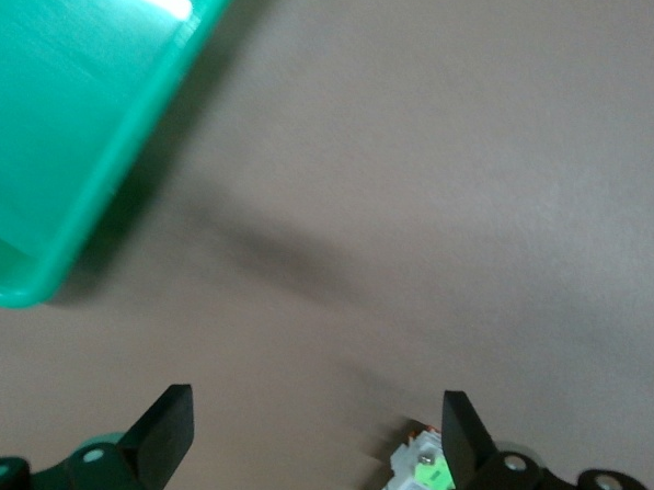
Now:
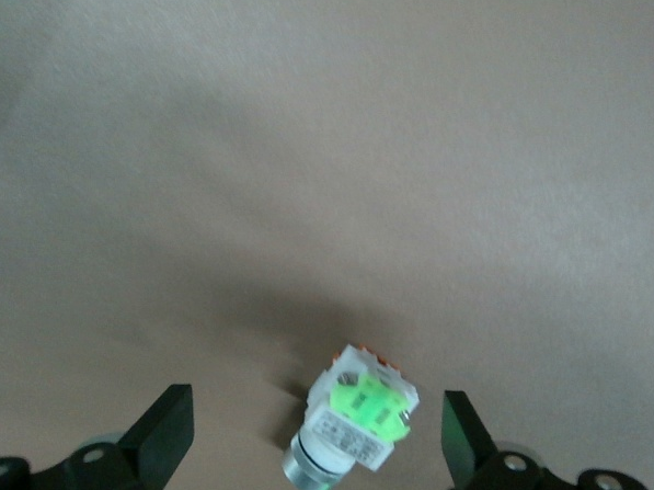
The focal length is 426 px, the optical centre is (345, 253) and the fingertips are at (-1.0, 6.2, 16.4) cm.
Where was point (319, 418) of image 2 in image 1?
[407, 487]
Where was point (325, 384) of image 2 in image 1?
[407, 458]
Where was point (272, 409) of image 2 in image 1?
[361, 468]
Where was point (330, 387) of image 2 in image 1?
[413, 463]
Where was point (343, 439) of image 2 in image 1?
out of view
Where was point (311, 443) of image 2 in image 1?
out of view
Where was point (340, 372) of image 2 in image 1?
[420, 452]
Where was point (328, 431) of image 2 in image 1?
out of view
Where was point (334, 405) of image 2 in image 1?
[418, 477]
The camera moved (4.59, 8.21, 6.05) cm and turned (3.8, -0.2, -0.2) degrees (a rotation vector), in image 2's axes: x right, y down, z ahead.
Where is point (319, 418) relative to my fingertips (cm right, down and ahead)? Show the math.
Match in image 1: (407, 487)
Lens distortion: small
Corrected for the turn = (407, 487) rotated by (-3.8, 0.2, 0.2) degrees = (410, 526)
Parallax in y = 526 - 418 = 108 px
Pixels from centre = 526 - 253 = 273 px
Depth = (focal length * move down - pixels from centre * move ahead) / parallax = (426 * 8.21 - 273 * 6.05) / 108 = (3497.46 - 1651.65) / 108 = 1845.81 / 108 = 17.1 cm
Right of the camera = (x - centre x) * depth / focal length = (319 - 345) * 17.1 / 426 = -1.0 cm
Down from the camera = (y - centre y) * depth / focal length = (418 - 253) * 17.1 / 426 = 6.6 cm
From the fingertips = (right, down, depth) - fingertips = (-1.0, 6.6, 17.1) - (-1.0, 6.2, 16.4) = (0.0, 0.4, 0.7) cm
Between the fingers? maybe
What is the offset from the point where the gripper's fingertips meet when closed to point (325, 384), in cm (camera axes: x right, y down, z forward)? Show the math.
Match in image 1: (407, 458)
Lens distortion: small
Corrected for the turn = (407, 458) rotated by (-3.8, 0.2, 0.2) degrees = (410, 494)
Parallax in y = 494 - 384 = 110 px
Pixels from centre = 494 - 253 = 241 px
Depth = (focal length * move down - pixels from centre * move ahead) / parallax = (426 * 8.21 - 241 * 6.05) / 110 = (3497.46 - 1458.05) / 110 = 2039.41 / 110 = 18.5 cm
Right of the camera = (x - centre x) * depth / focal length = (325 - 345) * 18.5 / 426 = -0.9 cm
Down from the camera = (y - centre y) * depth / focal length = (384 - 253) * 18.5 / 426 = 5.7 cm
From the fingertips = (right, down, depth) - fingertips = (-0.9, 5.7, 18.5) - (-1.0, 6.2, 16.4) = (0.1, -0.5, 2.1) cm
Between the fingers? no
